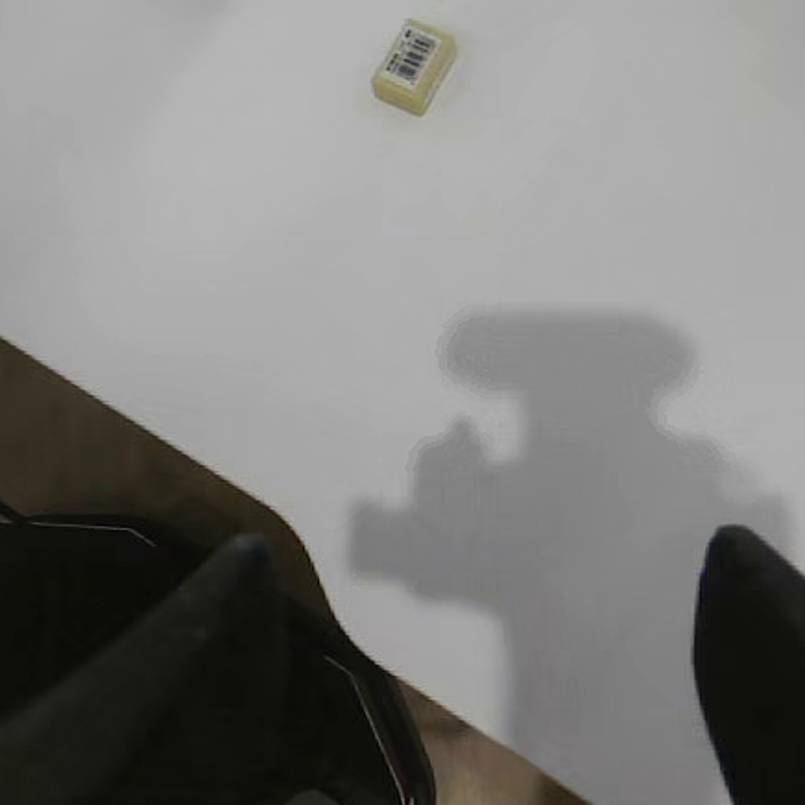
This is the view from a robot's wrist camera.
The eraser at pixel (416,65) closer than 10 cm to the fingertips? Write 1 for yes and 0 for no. 0
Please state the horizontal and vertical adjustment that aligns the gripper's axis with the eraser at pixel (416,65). left by 2.5 cm; up by 4.9 cm
